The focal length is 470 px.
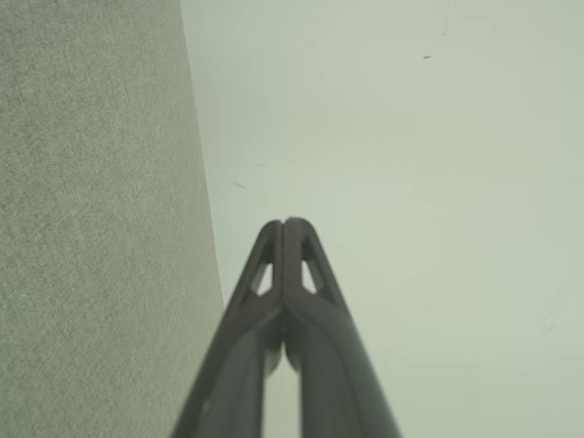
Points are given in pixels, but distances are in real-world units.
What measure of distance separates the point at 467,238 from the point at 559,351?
0.714 ft

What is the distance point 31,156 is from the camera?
20.5 cm

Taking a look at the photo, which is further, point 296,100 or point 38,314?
point 296,100

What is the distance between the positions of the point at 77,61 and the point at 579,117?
20.66 inches

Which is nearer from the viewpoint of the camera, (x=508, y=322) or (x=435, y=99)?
(x=435, y=99)

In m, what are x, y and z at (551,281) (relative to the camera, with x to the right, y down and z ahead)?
(0.336, 0.081, 0.600)

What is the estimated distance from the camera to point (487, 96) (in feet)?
1.720

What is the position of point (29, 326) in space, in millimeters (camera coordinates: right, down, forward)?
(-118, 48, 202)

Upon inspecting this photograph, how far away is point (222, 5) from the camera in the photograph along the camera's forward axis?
1.667ft

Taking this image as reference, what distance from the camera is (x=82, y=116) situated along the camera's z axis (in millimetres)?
246

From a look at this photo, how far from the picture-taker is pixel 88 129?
0.823ft

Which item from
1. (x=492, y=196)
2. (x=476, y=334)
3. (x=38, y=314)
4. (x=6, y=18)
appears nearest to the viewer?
(x=6, y=18)

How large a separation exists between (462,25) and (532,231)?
26.6 centimetres

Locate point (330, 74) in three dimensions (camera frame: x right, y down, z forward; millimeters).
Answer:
(44, -164, 527)

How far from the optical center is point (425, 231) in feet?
1.933

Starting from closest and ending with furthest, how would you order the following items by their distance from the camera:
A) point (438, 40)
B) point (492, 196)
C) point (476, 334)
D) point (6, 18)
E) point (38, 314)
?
point (6, 18) < point (38, 314) < point (438, 40) < point (492, 196) < point (476, 334)

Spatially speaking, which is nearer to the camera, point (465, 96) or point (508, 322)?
point (465, 96)

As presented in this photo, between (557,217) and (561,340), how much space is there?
0.596ft

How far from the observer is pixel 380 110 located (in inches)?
21.17

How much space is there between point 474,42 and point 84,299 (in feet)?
1.538

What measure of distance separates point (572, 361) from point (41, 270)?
0.681 metres

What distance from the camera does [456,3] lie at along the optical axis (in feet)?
1.618

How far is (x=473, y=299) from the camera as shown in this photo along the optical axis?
2.022ft
